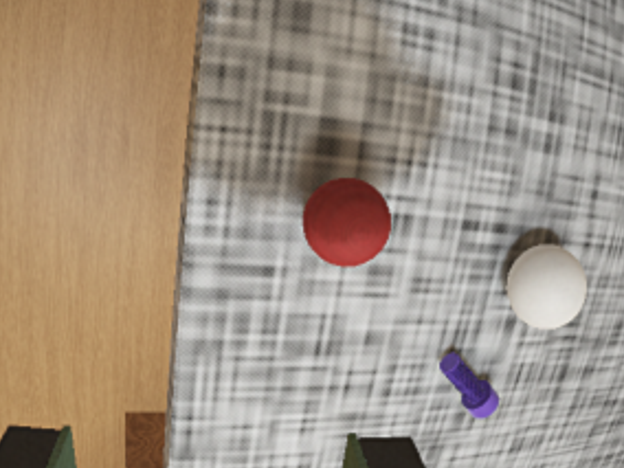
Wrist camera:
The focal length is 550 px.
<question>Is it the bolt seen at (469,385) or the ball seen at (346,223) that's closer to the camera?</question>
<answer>ball</answer>
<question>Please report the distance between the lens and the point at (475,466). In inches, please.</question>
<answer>12.4</answer>
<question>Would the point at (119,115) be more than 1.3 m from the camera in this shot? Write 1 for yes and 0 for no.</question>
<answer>0</answer>
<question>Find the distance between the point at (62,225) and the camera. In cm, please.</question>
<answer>90.0</answer>
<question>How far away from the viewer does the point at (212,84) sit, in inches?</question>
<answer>8.2</answer>
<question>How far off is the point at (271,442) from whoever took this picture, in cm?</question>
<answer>26.1</answer>
